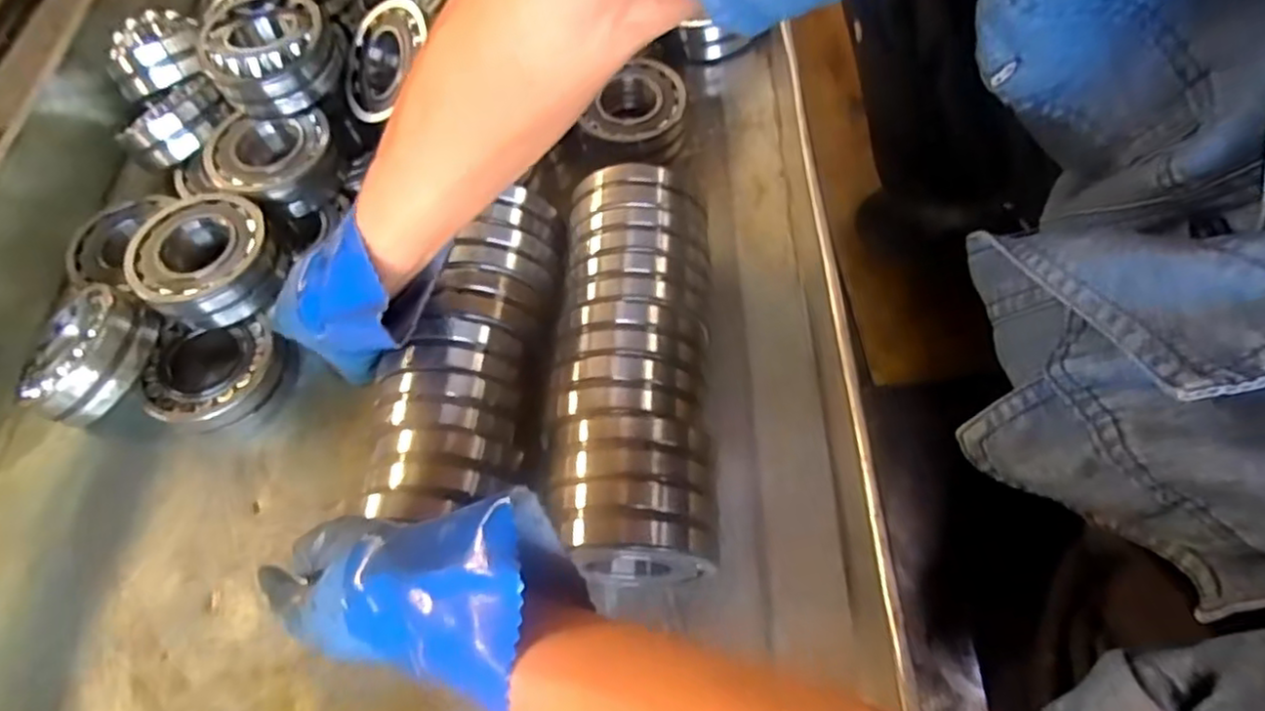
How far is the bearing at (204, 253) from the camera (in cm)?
58.7
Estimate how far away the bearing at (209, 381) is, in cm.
57.8
